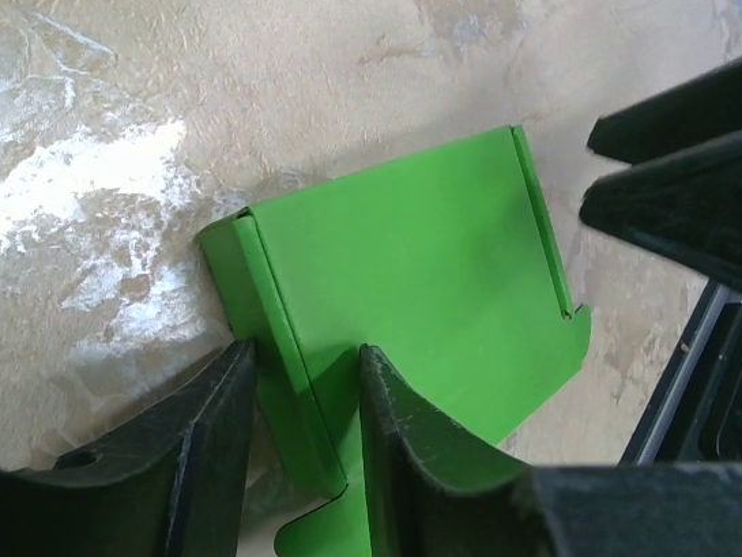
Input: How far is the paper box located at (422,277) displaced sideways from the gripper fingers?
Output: From here, 0.036 metres right.
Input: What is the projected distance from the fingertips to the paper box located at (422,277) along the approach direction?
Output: Roughly 0.028 metres.
